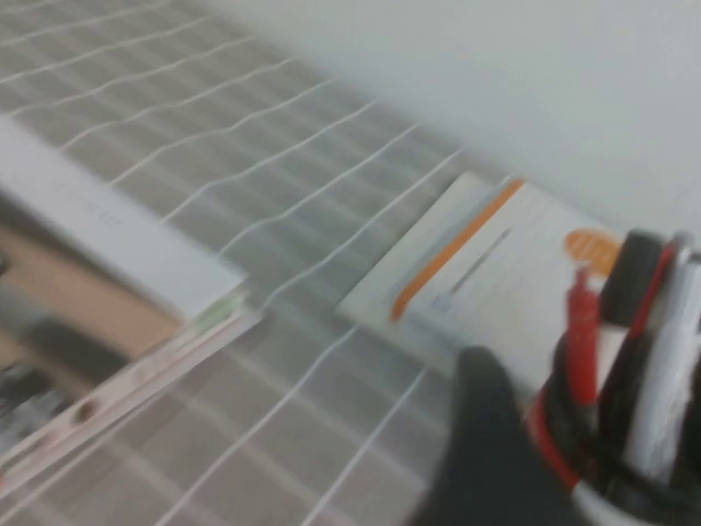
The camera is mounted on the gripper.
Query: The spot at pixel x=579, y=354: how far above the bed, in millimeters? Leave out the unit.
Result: 104
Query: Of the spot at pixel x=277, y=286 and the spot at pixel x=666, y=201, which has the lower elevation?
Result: spot at pixel x=277, y=286
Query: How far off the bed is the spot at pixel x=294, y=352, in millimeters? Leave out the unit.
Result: 0
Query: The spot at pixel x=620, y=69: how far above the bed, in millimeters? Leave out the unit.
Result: 110
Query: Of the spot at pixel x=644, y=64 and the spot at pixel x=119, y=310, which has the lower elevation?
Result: spot at pixel x=119, y=310
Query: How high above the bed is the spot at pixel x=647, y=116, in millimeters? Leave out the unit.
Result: 87
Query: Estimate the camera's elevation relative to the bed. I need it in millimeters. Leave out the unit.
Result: 280
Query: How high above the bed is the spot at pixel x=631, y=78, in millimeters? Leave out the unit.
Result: 108
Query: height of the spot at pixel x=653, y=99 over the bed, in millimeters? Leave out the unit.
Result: 100
